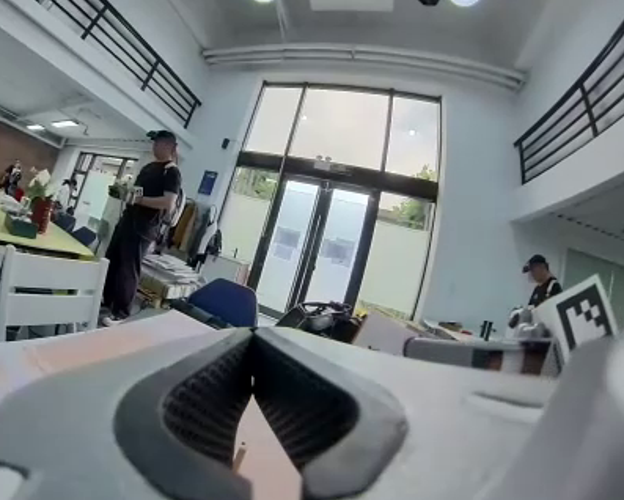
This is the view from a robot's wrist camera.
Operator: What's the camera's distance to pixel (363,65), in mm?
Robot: 3588 mm.
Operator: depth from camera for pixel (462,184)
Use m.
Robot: 3.434 m.
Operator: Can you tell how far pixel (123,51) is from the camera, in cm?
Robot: 196.3 cm.
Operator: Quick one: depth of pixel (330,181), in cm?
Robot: 386.0 cm.
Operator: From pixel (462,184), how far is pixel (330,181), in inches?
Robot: 81.8 in.
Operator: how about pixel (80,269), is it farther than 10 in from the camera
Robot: Yep.
